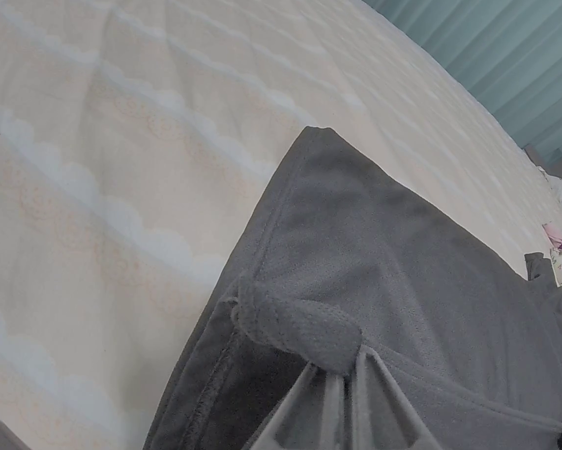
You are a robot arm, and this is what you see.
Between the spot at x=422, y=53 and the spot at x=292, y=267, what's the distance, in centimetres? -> Around 98.6cm, point to point.
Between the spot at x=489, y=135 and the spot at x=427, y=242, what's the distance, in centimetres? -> Around 68.8cm, point to point.
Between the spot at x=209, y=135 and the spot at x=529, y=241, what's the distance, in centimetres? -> Around 55.4cm, point to point.
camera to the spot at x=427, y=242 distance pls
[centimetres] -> It's about 19.9cm away.
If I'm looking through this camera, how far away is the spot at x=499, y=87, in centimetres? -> 96.5cm or so.
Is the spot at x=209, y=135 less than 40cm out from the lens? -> yes
